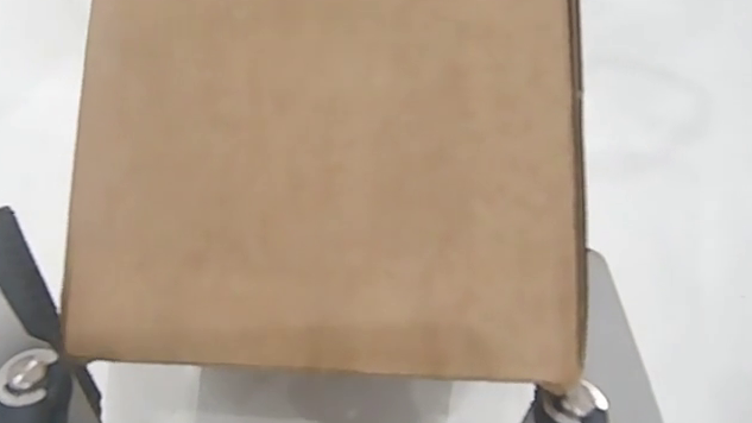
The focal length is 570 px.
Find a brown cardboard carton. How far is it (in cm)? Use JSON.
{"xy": [329, 149], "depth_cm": 8.9}
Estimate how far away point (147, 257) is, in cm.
8.8
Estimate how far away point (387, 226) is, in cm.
8.7
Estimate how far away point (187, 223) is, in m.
0.090
